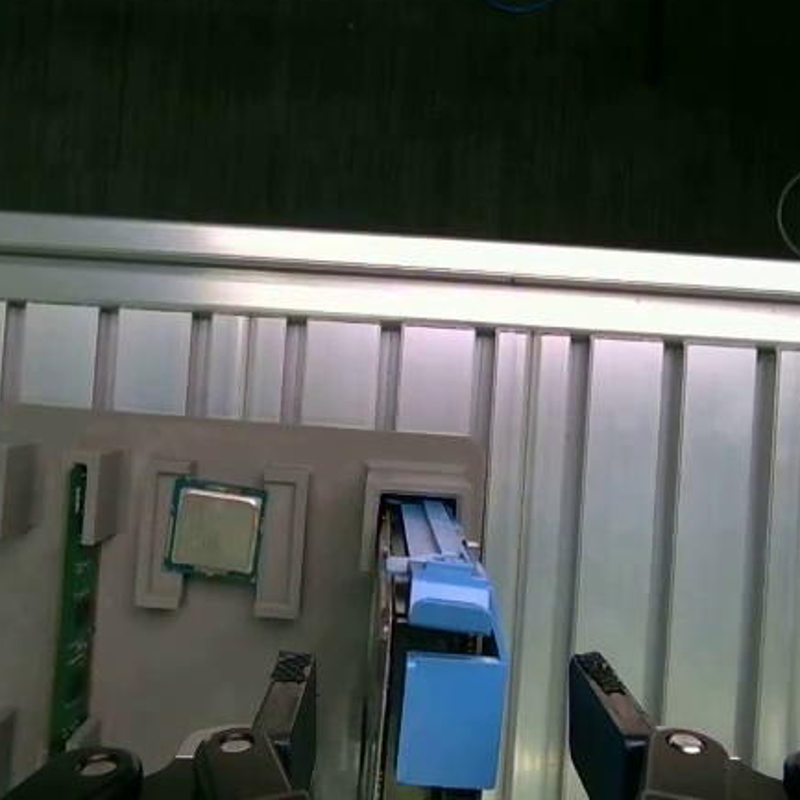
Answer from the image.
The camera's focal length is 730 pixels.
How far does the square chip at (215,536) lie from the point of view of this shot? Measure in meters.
The square chip at (215,536) sits about 0.281 m away.
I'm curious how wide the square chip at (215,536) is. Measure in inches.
I'd say 1.4 in.
